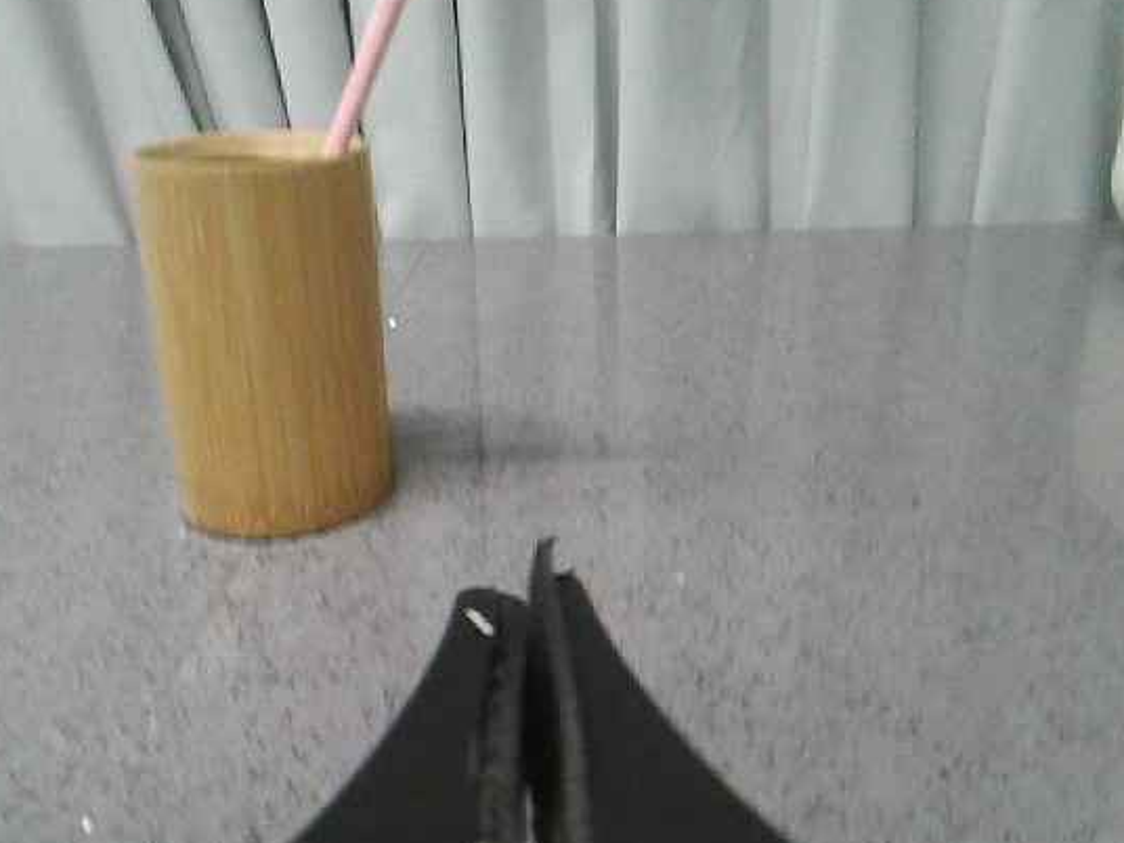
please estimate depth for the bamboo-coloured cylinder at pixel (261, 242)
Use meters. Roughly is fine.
About 0.33 meters
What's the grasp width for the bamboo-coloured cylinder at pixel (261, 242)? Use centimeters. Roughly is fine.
About 8 centimeters
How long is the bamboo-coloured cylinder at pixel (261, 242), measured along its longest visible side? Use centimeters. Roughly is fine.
About 15 centimeters
